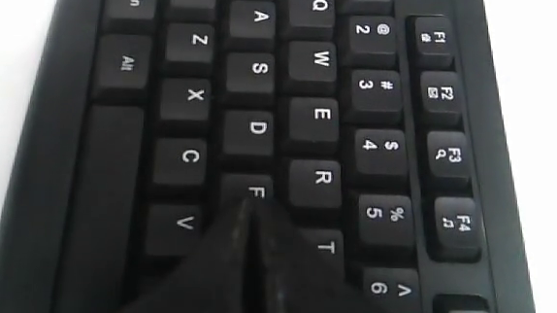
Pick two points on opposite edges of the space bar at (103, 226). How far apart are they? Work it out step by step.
Physical span: about 1.7 cm
Edges: (69, 221), (129, 231)
Span in the image = sqrt((129 - 69)^2 + (231 - 221)^2) = 61 px
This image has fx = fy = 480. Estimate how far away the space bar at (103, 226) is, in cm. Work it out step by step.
Distance = focal length * physical span / span in the image = 480 * 1.7 / 61 = 13.4 cm
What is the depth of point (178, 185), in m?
0.132
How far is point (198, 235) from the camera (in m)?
0.127
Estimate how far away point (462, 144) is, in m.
0.137
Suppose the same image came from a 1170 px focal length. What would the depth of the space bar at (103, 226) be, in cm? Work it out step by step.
Distance = focal length * physical span / span in the image = 1170 * 1.7 / 61 = 32.6 cm
